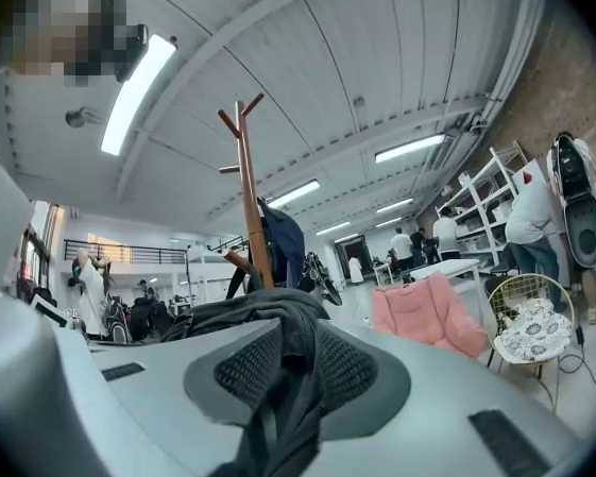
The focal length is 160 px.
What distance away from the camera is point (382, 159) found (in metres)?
2.29

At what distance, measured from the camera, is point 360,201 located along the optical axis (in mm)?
4418

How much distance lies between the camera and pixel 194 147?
173.0 cm

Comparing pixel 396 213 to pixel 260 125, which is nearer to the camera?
pixel 260 125

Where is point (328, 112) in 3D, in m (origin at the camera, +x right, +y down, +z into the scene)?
(0.381, -1.610, 1.730)

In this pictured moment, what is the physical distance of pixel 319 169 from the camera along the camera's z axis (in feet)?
9.02

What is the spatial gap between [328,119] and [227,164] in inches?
61.90

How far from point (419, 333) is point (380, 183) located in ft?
12.43

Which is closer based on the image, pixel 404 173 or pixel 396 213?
pixel 404 173

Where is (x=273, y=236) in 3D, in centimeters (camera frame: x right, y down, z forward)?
(-5.2, -0.5, 34.0)

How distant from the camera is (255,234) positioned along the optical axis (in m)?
0.34

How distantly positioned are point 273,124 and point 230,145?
63.3cm

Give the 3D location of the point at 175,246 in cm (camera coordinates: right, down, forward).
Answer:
(-346.6, 21.6, 393.9)

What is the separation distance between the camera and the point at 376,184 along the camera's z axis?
3821 millimetres

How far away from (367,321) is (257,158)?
10.893 ft

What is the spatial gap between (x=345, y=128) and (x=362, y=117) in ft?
0.94

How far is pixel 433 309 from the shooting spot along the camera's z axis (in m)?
0.93

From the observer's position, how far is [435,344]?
777mm

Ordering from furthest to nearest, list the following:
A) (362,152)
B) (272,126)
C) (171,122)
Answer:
(362,152)
(272,126)
(171,122)

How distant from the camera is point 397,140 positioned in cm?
225.6

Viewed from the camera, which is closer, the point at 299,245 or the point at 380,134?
the point at 299,245

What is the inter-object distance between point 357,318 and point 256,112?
11.697ft

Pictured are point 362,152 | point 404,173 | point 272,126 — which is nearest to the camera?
point 272,126
